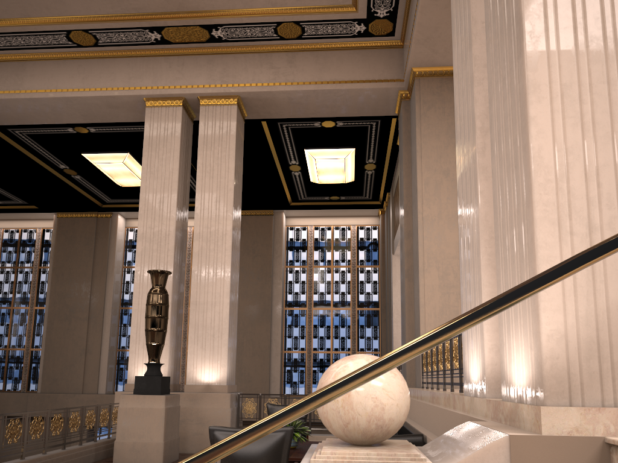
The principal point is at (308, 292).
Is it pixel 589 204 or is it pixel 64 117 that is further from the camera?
pixel 64 117

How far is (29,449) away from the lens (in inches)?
635

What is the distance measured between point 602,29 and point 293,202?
13.7 metres

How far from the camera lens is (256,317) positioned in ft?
52.3

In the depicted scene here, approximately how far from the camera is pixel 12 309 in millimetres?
17263

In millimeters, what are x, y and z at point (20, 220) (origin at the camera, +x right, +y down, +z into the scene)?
(-9596, -2404, 17705)

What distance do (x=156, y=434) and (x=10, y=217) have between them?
13.5 meters

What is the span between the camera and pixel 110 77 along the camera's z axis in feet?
32.5

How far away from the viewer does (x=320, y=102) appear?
998cm

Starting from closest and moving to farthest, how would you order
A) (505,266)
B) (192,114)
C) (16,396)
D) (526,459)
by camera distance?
(526,459) → (505,266) → (192,114) → (16,396)

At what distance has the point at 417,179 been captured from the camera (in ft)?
28.1

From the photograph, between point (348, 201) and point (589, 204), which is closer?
point (589, 204)

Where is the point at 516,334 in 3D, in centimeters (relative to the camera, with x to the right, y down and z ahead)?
(110, 22, 281)

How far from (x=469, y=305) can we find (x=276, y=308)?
12.3 m

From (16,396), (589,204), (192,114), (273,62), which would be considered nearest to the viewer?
(589,204)

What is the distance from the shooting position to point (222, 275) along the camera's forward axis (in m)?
9.29

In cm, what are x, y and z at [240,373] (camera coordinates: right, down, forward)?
(-202, 240, 1571)

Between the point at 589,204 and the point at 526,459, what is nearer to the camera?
the point at 526,459

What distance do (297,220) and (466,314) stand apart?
1533 centimetres

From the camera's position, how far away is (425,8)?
7443 mm

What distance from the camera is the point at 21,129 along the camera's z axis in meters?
11.6

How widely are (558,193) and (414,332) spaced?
6.44 meters

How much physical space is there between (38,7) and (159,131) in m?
2.69
